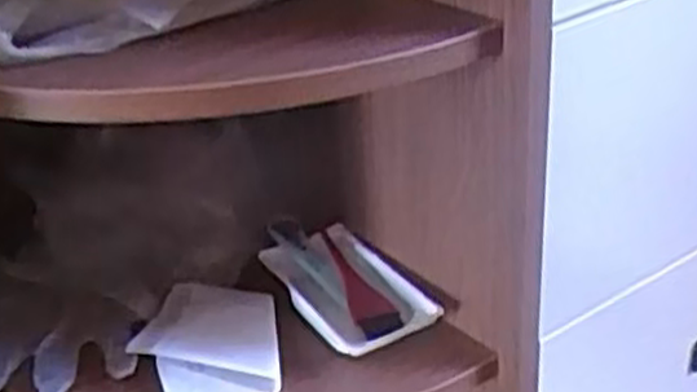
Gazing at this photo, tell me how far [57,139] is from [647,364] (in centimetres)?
54.6

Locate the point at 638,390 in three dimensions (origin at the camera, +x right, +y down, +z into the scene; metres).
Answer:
(0.248, 0.166, 0.831)

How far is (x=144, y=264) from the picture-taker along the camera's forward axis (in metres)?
0.84

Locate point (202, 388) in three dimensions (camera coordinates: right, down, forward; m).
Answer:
(-0.104, 0.137, 0.690)

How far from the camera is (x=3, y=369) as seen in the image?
71.4 centimetres

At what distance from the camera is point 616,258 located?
2.445 feet

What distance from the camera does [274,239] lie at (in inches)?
31.70

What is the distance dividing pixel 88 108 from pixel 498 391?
0.39 meters

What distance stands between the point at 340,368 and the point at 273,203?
0.18 meters

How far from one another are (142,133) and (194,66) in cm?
32.7

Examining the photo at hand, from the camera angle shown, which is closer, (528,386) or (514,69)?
(514,69)

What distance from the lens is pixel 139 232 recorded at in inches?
33.86

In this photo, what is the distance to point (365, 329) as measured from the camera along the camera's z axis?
732 millimetres

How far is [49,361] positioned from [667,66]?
49.3 centimetres

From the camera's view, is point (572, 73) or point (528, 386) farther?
point (528, 386)

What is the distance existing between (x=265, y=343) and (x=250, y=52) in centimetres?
23.9

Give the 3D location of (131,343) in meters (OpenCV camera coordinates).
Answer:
(-0.160, 0.109, 0.714)

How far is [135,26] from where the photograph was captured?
59.2cm

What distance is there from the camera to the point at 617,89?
681 mm

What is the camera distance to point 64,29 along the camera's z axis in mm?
576
